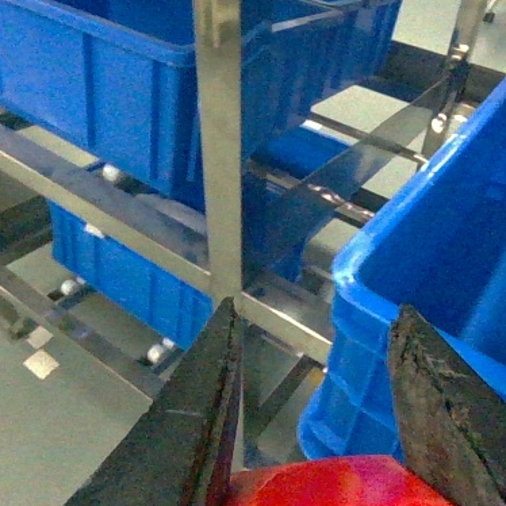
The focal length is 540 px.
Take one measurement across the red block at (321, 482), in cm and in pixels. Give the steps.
Actual size ≈ 3.1 cm
Endpoints: (230, 482), (424, 482)
Apparent size = 424 − 230 = 194 px
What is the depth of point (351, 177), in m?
0.733
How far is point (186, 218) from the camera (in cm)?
66.9
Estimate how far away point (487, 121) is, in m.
0.481
